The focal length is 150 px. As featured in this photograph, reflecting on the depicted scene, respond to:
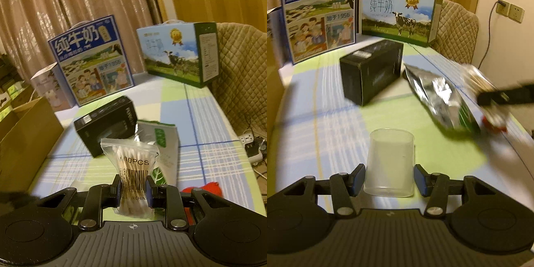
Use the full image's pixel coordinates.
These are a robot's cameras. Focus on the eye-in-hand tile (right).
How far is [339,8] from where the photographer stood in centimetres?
30.2

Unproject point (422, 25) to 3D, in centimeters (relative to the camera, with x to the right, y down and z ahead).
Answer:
(7.7, -35.3, 40.7)

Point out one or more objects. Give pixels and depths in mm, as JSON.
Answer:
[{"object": "blue milk carton", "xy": [320, 26], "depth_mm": 307}]

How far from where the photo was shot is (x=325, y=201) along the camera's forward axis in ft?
0.467

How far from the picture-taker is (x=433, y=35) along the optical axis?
47.8cm

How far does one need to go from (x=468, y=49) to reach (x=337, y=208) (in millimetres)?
968

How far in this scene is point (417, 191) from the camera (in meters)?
0.166

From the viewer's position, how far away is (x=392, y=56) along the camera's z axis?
0.246 metres

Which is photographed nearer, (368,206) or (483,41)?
(368,206)

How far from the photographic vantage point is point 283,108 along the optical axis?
22.3 cm

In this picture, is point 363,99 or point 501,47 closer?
point 363,99

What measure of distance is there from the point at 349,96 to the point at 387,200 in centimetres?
17.7

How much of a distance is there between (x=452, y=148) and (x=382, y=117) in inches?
4.61

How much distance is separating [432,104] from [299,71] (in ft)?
1.101

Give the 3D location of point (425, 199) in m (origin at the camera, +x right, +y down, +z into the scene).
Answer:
(0.030, 0.075, 0.161)

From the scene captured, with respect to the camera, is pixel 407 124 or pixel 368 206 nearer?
pixel 368 206

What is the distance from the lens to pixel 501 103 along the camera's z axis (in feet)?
0.439

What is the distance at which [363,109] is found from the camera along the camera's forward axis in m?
0.243
